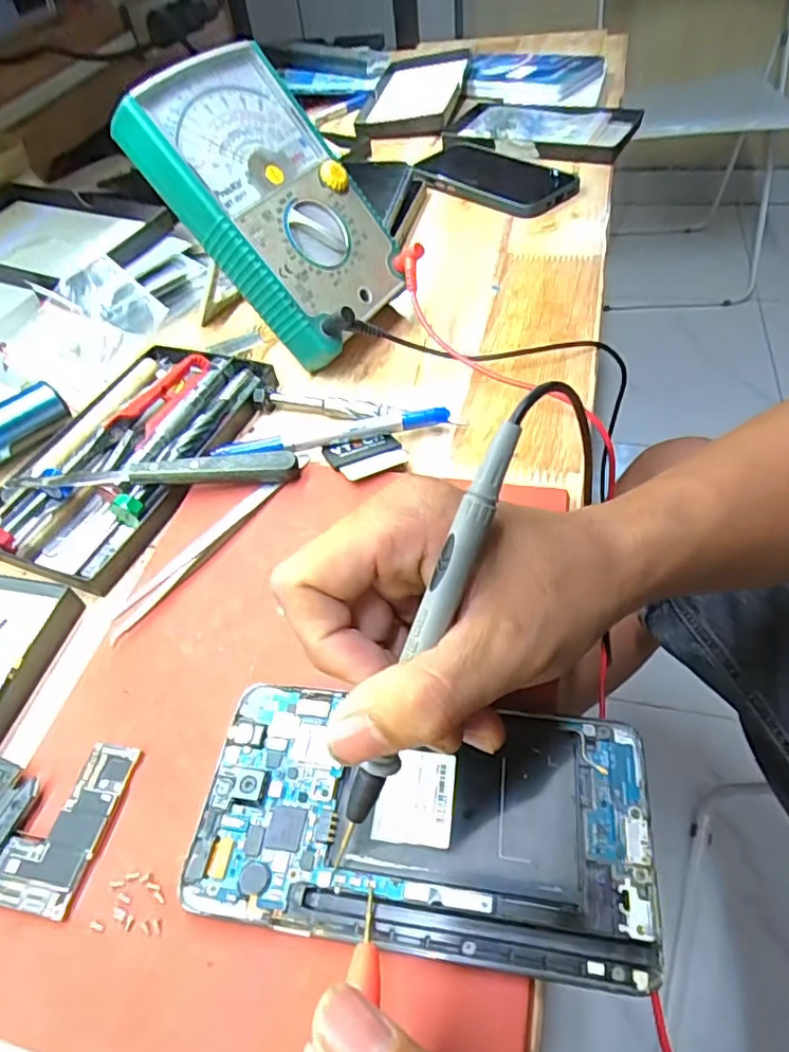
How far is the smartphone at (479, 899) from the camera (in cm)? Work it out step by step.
Edge pixels: (204, 800), (657, 884)
True size parallel to the image plane ≈ 15.5 cm
Apparent size = √((657 - 204)² + (884 - 800)²) = 461 px
Focal length ≈ 600 px
Distance = focal length × true size / apparent size = 600 × 15.5 / 461 = 20.2 cm
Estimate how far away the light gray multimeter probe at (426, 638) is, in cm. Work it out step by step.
Edge pixels: (513, 424), (336, 868)
True size parallel to the image plane ≈ 14.2 cm
Apparent size = √((513 - 336)² + (868 - 424)²) = 478 px
Distance = focal length × true size / apparent size = 600 × 14.2 / 478 = 17.8 cm
